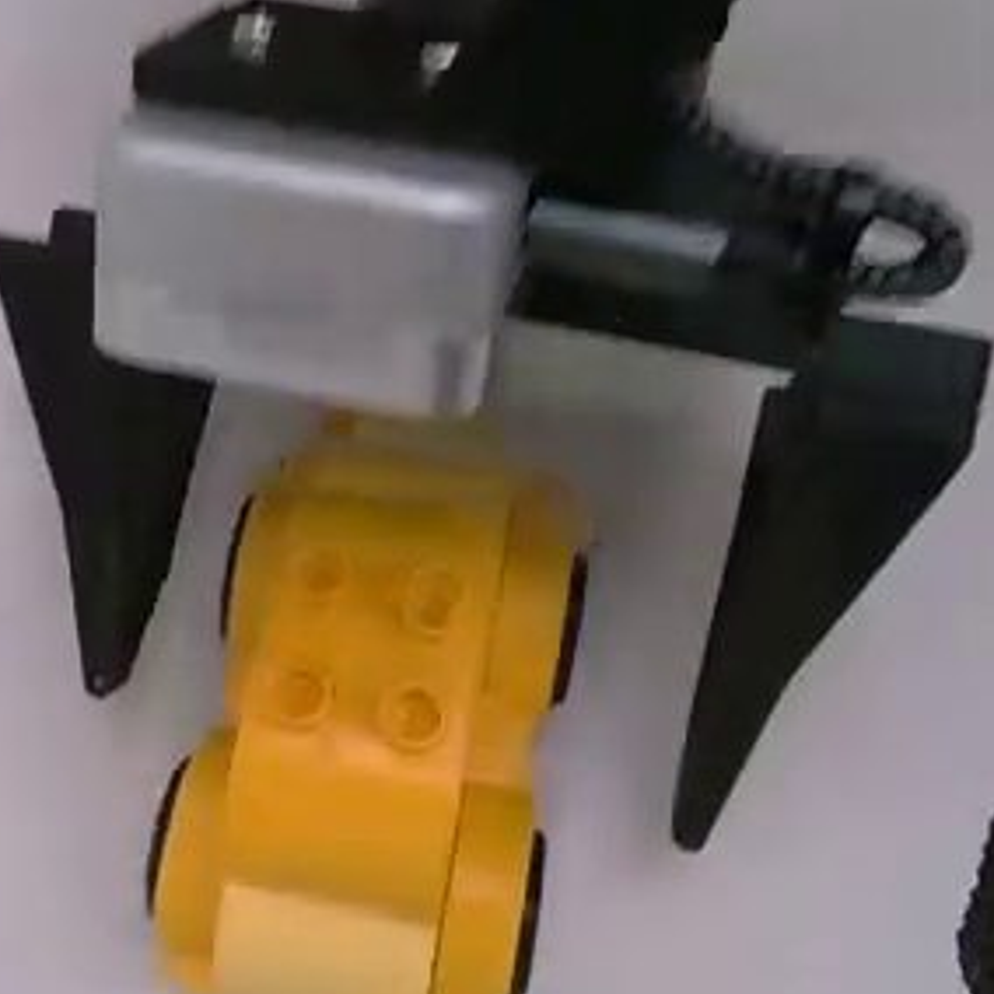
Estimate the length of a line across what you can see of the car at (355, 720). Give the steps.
Physical size ≈ 4.9 cm
Edge pixels: (224, 686), (532, 766)
Size in pixels = √((532 − 224)² + (766 − 686)²) = 318 px
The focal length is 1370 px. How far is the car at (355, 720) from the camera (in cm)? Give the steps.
Depth = focal length × physical size / size in pixels = 1370 × 4.9 / 318 = 21.1 cm
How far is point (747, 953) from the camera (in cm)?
22.6
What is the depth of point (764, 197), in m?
0.176
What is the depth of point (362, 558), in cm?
21.3
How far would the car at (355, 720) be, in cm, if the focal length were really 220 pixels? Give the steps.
Depth = focal length × physical size / size in pixels = 220 × 4.9 / 318 = 3.4 cm
